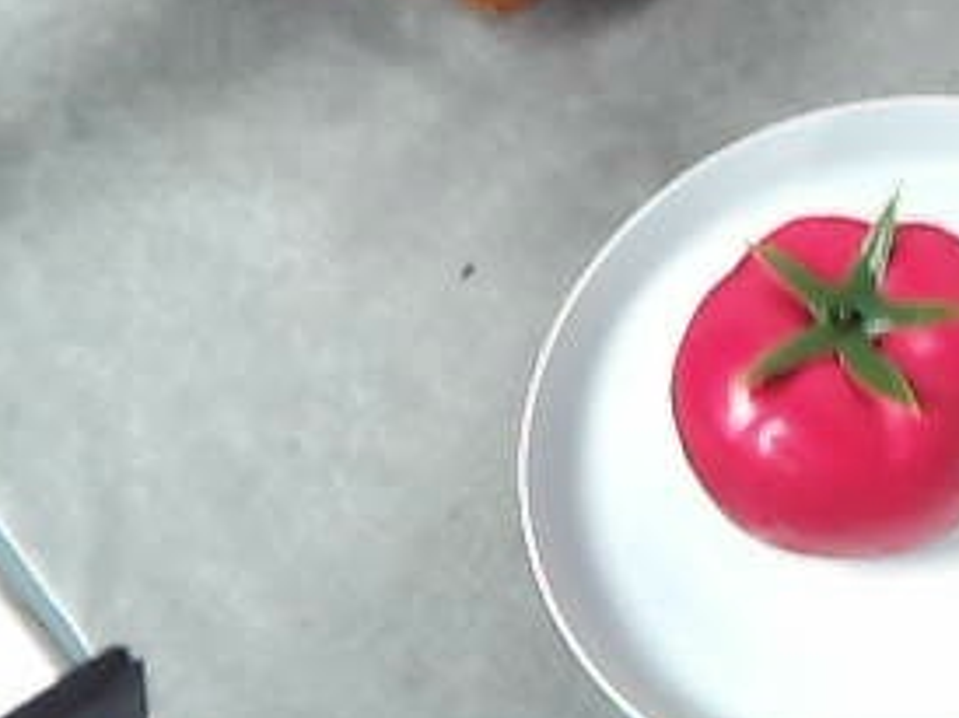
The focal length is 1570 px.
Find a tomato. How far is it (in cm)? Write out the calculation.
Pixel: (852, 369)
Endpoints: (824, 218), (875, 550)
Apparent size = √((875 - 824)² + (550 - 218)²) = 336 px
Real size ≈ 7.8 cm
Distance from the camera = focal length × real size / apparent size = 1570 × 7.8 / 336 = 36.4 cm
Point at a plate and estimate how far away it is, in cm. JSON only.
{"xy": [838, 684], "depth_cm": 37.0}
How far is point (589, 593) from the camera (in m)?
0.394
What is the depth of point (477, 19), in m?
0.510
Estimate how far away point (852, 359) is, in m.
0.345
